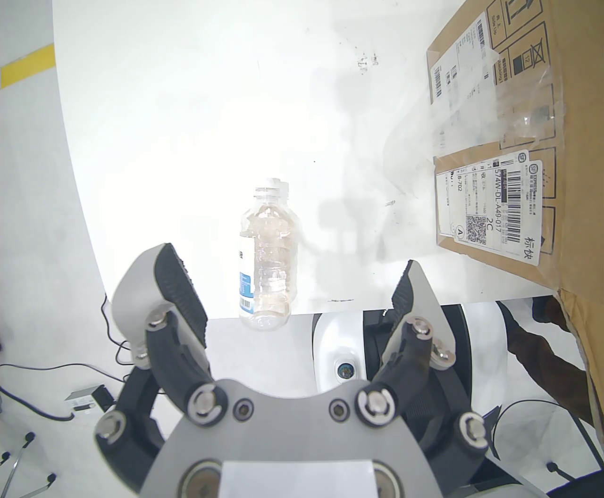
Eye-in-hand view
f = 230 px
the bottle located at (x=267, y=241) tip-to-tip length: 19.0cm
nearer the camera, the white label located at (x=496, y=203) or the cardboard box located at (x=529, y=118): The cardboard box
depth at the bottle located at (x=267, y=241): 26.9cm
